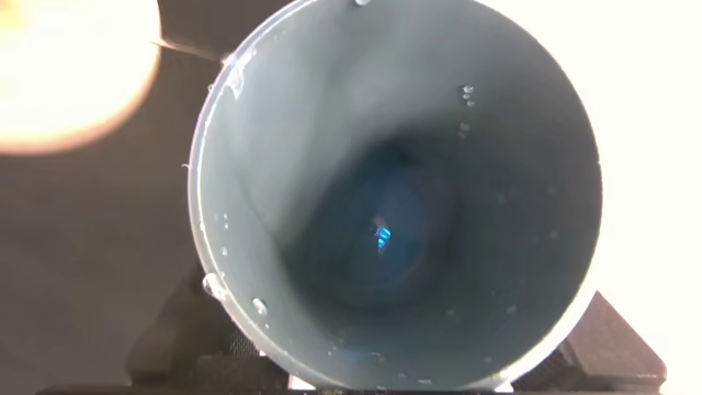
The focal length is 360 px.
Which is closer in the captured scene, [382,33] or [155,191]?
[382,33]

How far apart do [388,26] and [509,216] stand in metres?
0.06

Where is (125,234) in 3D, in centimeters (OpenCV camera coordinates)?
(-15.5, 2.3, 24.5)

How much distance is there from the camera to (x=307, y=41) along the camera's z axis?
0.241 feet

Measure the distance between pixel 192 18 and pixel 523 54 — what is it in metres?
0.22

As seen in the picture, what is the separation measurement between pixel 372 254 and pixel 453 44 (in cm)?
8.6

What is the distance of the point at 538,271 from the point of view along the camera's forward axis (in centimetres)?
7.7

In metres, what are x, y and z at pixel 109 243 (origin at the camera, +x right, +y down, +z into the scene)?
(-0.164, 0.028, 0.242)

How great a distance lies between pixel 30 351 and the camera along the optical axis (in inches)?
9.24

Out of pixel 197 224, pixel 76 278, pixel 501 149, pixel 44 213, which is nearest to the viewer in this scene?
pixel 197 224

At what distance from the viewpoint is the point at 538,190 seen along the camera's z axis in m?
0.08

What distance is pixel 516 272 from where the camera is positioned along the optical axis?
85 mm

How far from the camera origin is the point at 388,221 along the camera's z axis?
0.14 metres

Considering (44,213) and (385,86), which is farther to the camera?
(44,213)

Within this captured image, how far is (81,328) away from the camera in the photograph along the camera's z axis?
251mm

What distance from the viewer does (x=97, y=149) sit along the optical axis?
21.5 cm

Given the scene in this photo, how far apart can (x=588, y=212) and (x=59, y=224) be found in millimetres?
271
